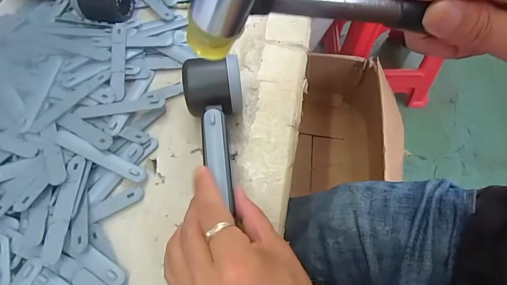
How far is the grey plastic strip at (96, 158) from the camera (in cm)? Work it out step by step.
Edge pixels: (56, 134), (145, 178)
Physical span ≈ 9.5 cm
Span in the image = √((145 - 56)² + (178 - 134)²) = 99 px
Focal length ≈ 310 px
Distance = focal length · physical span / span in the image = 310 · 9.5 / 99 = 29.7 cm
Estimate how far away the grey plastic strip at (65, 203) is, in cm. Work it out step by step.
Edge pixels: (77, 155), (48, 265)
Physical span ≈ 10.0 cm
Span in the image = √((77 - 48)² + (265 - 155)²) = 114 px
Distance = focal length · physical span / span in the image = 310 · 10.0 / 114 = 27.2 cm
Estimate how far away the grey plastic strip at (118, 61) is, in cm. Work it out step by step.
Edge pixels: (119, 23), (116, 100)
Physical span ≈ 8.6 cm
Span in the image = √((119 - 116)² + (100 - 23)²) = 77 px
Distance = focal length · physical span / span in the image = 310 · 8.6 / 77 = 34.6 cm
